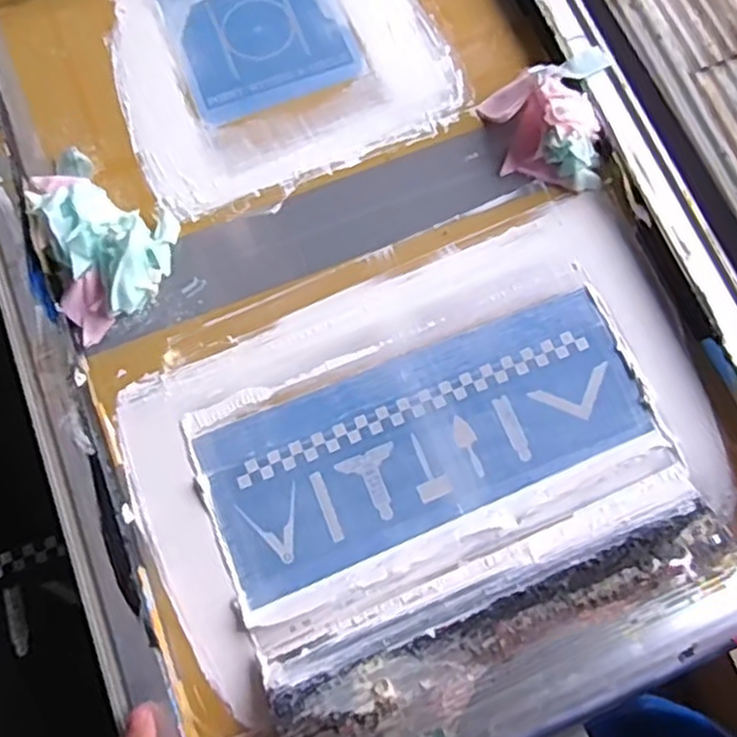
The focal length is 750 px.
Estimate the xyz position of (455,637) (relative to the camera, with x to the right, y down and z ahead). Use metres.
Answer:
(0.059, 0.180, 0.513)

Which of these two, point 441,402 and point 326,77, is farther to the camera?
point 326,77

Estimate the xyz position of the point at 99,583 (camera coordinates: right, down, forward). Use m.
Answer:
(-0.186, 0.148, 0.535)

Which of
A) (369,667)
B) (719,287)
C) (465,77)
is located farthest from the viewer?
(465,77)

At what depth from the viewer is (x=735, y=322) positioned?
572 millimetres

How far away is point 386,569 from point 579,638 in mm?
136

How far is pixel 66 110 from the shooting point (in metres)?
0.644

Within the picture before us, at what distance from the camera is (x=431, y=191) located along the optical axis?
632mm

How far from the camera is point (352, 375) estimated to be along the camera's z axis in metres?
0.589

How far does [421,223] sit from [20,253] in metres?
0.319

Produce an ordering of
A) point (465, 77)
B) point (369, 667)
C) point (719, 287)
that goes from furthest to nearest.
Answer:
point (465, 77) → point (719, 287) → point (369, 667)

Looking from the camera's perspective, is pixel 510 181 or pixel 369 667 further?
pixel 510 181

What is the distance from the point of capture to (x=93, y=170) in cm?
62.6

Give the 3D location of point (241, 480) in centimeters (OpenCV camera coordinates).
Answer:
(-9.4, 8.3, 57.0)

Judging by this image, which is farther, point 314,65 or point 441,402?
point 314,65

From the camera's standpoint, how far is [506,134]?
2.064 ft

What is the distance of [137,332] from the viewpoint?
0.597 m

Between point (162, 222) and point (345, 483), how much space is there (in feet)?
0.845

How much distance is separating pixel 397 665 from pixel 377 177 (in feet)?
1.249

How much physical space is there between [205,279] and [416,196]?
190 millimetres

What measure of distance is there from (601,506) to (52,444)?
403mm

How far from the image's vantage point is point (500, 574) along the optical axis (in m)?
0.537

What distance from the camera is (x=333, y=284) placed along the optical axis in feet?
1.983
